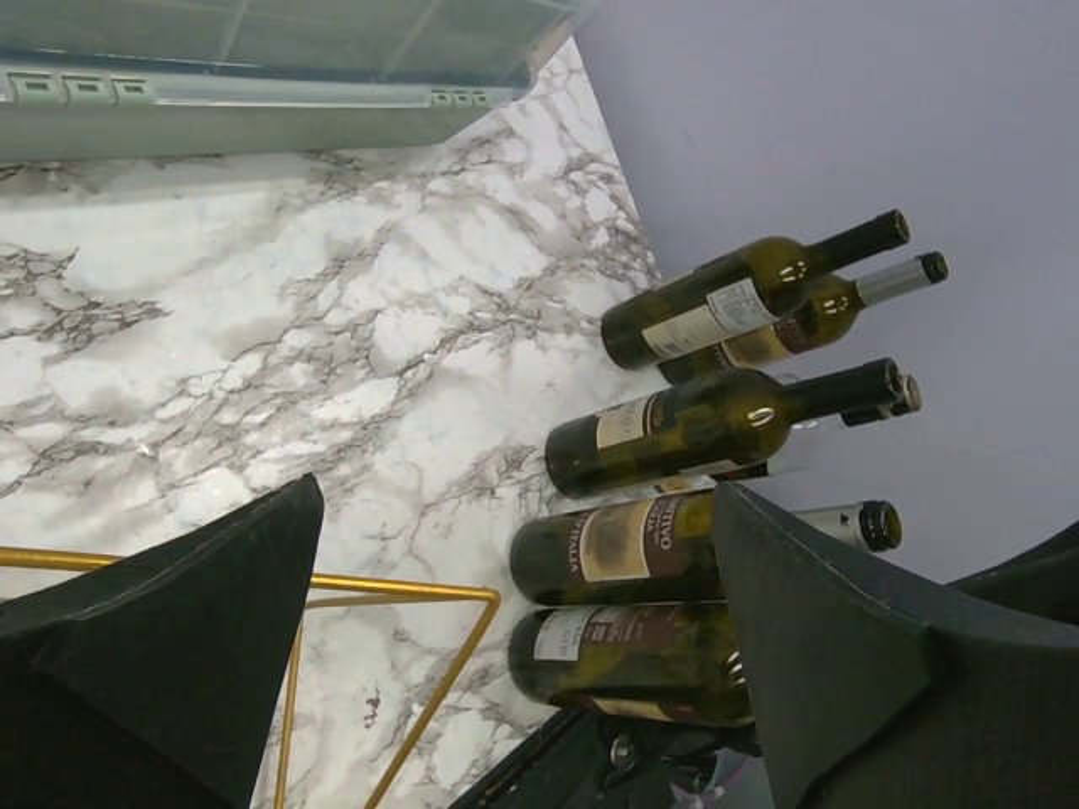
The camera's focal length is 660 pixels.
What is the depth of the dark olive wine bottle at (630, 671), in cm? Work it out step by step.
Actual span ≈ 7.2 cm
Opposite edges: (630, 607), (630, 715)
Span in the image = 715 - 607 = 108 px
Distance from the camera = focal length × actual span / span in the image = 660 × 7.2 / 108 = 44.0 cm
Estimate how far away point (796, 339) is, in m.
0.643
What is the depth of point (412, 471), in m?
0.501
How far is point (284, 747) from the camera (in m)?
0.392
